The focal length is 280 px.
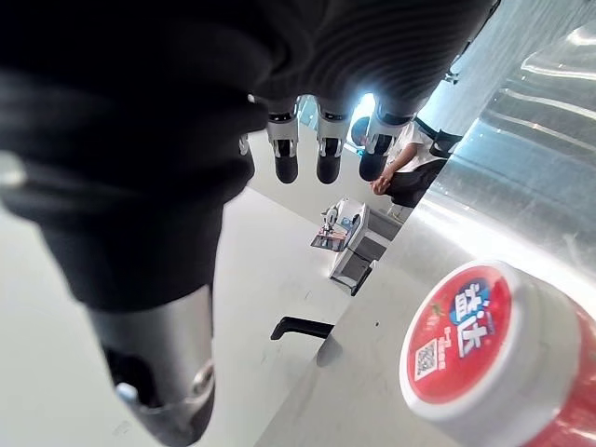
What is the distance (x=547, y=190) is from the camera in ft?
0.775

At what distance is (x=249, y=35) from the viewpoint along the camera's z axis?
4.9cm

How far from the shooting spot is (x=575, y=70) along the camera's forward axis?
0.878 feet

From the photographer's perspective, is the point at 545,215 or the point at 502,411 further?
the point at 545,215

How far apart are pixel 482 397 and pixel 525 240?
0.635 ft

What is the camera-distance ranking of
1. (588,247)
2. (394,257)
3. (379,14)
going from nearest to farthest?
(379,14), (588,247), (394,257)

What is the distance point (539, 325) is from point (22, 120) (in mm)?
151

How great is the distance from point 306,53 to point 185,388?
8.7 centimetres

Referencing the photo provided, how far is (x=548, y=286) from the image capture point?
112 mm

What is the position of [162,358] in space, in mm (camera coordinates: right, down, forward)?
(-29, 28, 65)

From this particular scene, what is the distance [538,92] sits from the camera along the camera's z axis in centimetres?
31.0

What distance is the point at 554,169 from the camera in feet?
0.784

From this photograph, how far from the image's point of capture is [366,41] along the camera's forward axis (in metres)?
0.067

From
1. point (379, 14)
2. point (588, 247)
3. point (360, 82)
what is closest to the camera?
point (379, 14)

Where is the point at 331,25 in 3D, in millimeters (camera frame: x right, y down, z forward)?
(9, -47, 63)

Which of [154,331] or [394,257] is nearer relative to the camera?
[154,331]

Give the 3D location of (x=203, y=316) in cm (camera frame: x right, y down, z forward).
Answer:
(-2.1, 2.0, 6.9)

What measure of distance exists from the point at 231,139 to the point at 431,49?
0.058 m

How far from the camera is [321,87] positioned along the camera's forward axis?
86mm

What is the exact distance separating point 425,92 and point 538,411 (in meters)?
0.115

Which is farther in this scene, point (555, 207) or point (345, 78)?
point (555, 207)

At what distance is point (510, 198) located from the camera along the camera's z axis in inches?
10.79
